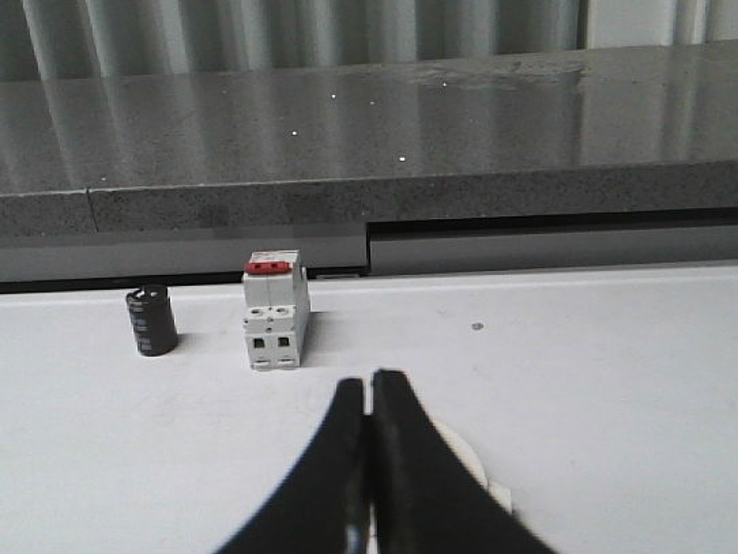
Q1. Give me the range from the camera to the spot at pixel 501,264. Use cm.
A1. 59.2 cm

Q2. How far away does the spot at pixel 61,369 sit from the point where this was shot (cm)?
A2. 50.3 cm

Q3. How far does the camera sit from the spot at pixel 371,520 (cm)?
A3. 9.2 cm

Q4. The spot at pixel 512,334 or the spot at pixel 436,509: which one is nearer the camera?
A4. the spot at pixel 436,509

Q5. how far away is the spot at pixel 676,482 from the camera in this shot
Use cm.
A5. 36.3 cm

